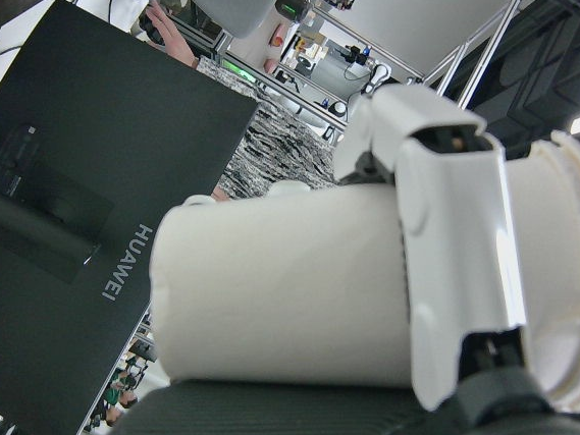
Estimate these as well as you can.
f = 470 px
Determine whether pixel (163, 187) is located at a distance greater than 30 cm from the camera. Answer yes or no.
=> Yes.
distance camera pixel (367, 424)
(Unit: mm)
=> About 89 mm.
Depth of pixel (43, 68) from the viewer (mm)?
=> About 637 mm.
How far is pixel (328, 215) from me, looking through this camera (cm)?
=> About 10.7 cm.
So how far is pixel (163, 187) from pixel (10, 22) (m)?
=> About 0.409 m.
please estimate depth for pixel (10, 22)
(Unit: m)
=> About 0.756 m.
